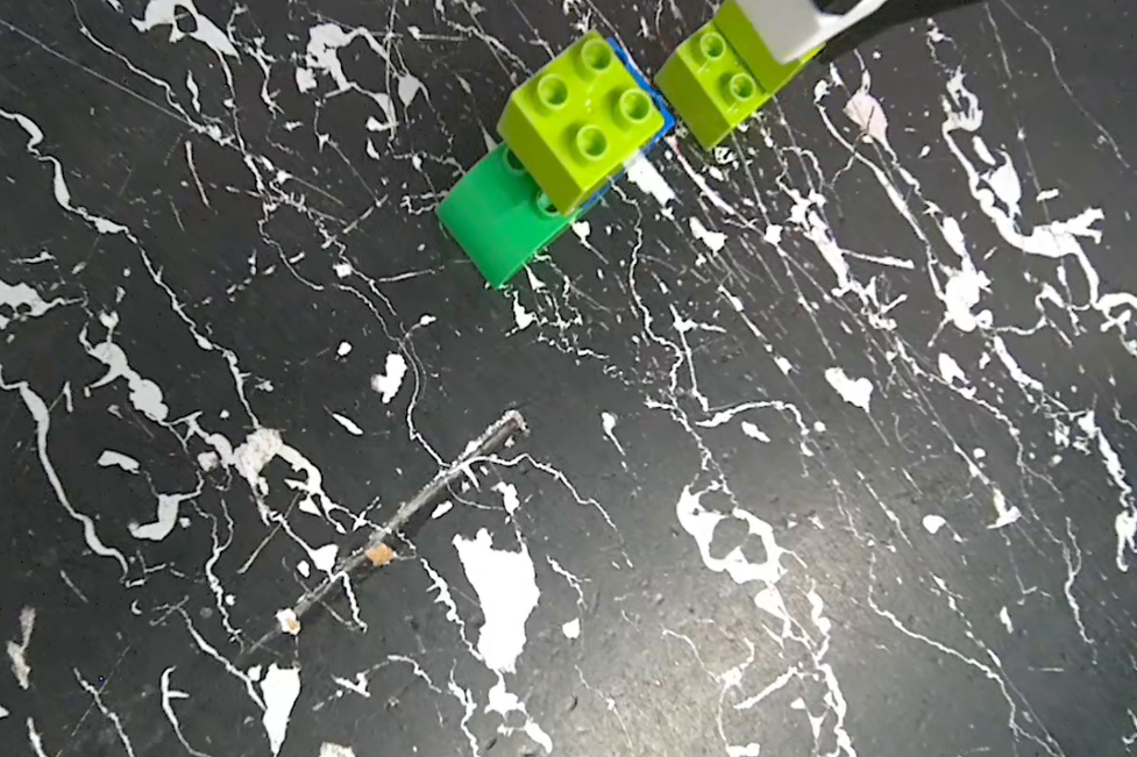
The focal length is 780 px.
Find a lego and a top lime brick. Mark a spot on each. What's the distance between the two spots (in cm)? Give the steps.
Lego: at (503, 220), depth ~ 24.2 cm
Top lime brick: at (580, 118), depth ~ 20.9 cm
Difference across the image ~ 2.6 cm
Depth difference = 24.2 - 20.9 = 3.3 cm
Straight-line distance = sqrt(difference across the image**2 + depth difference**2) = sqrt(2.6**2 + 3.3**2) = 4.2 cm
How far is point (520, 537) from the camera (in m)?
0.25
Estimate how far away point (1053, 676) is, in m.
0.28
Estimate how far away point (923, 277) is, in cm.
28.9
